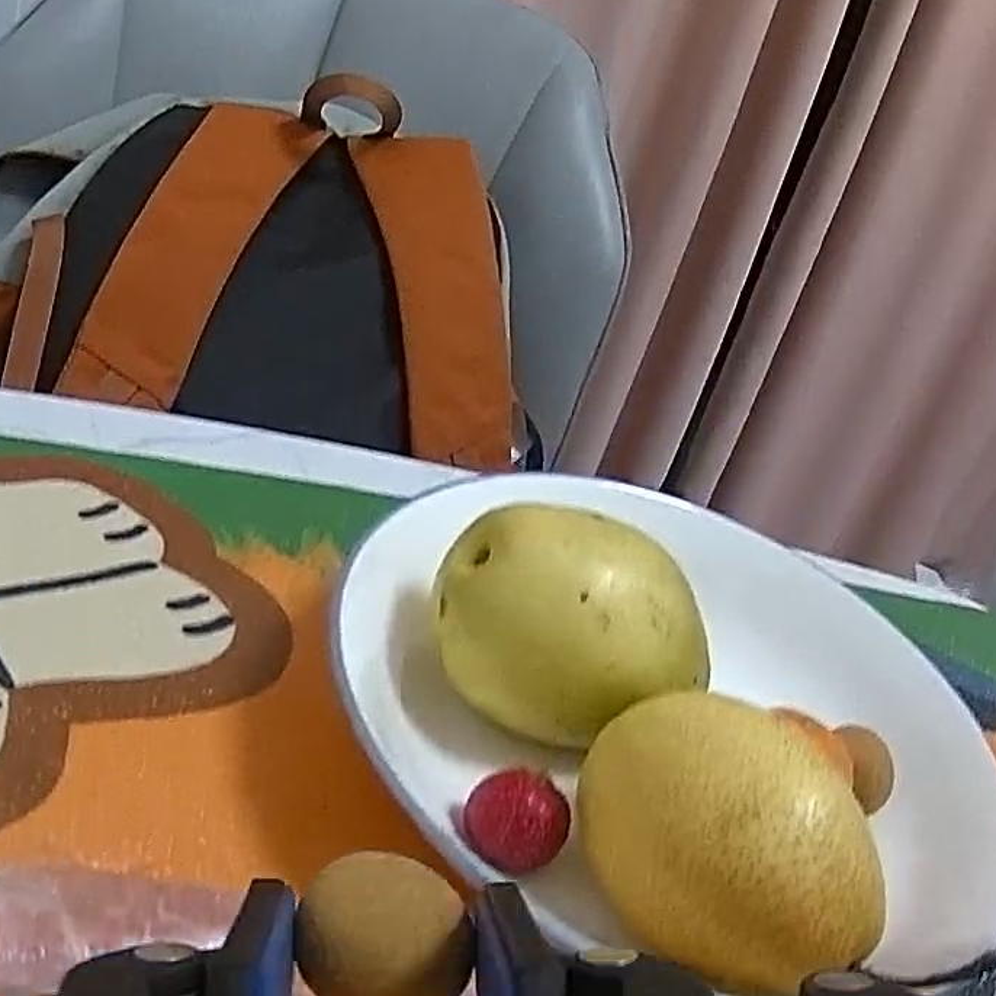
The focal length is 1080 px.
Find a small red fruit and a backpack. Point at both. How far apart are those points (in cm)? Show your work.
Small red fruit: at (517, 813), depth ≈ 24.8 cm
Backpack: at (243, 263), depth ≈ 58.8 cm
Gap in the image plane ≈ 28.3 cm
Depth gap = 58.8 − 24.8 = 34.0 cm
Total distance = √(gap in the image plane² + depth gap²) = √(28.3² + 34.0²) = 44.2 cm
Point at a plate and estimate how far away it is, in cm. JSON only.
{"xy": [792, 636], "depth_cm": 34.4}
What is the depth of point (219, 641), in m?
0.31
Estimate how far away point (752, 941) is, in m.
0.21
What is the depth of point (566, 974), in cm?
11.1
